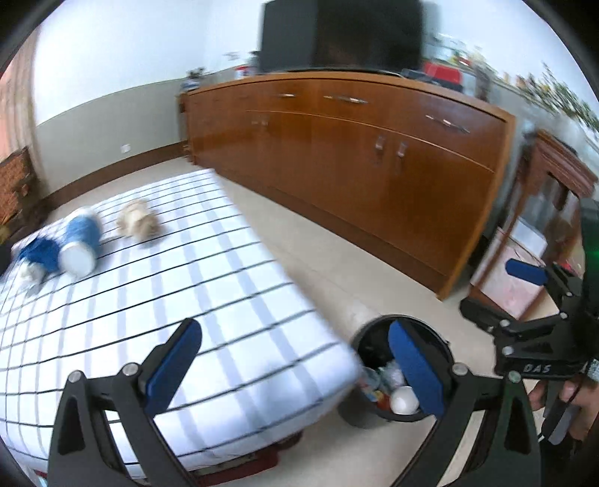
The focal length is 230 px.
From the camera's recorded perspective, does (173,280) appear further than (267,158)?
No

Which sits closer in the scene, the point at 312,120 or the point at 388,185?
the point at 388,185

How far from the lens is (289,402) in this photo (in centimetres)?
13.9

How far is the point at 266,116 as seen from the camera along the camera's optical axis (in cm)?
108.6

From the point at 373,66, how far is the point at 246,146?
2.967ft

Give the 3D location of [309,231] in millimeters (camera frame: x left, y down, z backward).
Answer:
(-84, -125, -1151)

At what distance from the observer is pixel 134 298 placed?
197mm

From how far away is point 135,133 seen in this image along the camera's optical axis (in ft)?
5.830

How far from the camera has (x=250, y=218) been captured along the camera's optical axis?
1.216 metres

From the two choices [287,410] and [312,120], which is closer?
[287,410]

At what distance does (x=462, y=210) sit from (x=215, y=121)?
5.461ft

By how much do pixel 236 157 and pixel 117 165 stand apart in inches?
62.73

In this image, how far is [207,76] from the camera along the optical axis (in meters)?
1.767

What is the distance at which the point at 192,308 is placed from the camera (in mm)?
194

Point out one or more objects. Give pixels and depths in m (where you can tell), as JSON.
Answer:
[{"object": "wooden side stand", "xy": [554, 210]}, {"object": "checked tablecloth", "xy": [169, 285], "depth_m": 0.215}, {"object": "crumpled beige paper", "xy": [137, 223], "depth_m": 0.245}, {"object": "blue wrapper", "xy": [37, 253]}]

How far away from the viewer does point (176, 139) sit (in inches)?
85.68

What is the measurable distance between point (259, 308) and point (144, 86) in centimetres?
271.4

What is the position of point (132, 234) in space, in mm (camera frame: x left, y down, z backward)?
(212, -29, -250)
